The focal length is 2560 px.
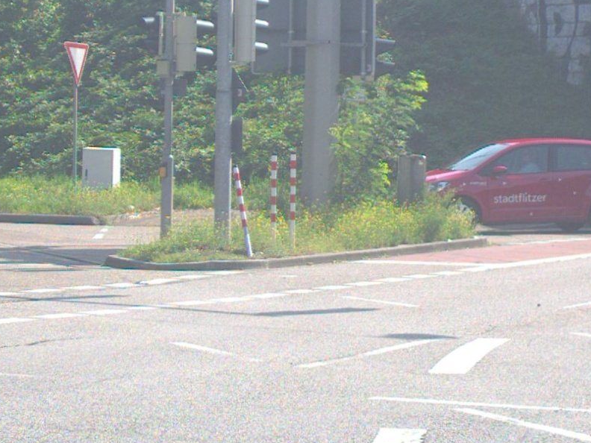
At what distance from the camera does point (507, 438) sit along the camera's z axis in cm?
1365

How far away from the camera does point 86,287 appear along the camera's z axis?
1008 inches

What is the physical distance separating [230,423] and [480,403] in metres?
1.86

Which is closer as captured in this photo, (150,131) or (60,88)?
(150,131)

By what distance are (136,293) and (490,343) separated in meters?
5.73

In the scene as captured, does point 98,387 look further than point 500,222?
No

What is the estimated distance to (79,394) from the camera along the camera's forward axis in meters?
15.6

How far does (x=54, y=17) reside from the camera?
2013 inches

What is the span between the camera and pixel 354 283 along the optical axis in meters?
26.4

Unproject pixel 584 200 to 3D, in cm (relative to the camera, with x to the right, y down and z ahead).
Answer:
(444, -32, 3940)

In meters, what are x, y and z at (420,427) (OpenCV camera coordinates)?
(0.68, 1.12, 14.05)

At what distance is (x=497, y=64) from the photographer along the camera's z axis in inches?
2035

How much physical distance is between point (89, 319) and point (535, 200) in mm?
18618

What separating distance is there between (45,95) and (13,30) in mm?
2342

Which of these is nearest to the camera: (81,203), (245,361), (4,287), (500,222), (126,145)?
(245,361)

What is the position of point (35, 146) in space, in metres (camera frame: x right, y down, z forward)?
(-5.05, -1.45, 49.54)

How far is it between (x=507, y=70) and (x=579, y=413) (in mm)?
37143

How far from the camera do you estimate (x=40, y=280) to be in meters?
26.5

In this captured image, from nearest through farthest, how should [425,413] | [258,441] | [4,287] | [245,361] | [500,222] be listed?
[258,441] < [425,413] < [245,361] < [4,287] < [500,222]

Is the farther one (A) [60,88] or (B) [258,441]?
(A) [60,88]

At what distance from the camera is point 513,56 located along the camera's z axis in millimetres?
52026

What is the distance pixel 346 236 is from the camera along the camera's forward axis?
31644 mm

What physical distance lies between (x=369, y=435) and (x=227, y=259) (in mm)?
15157
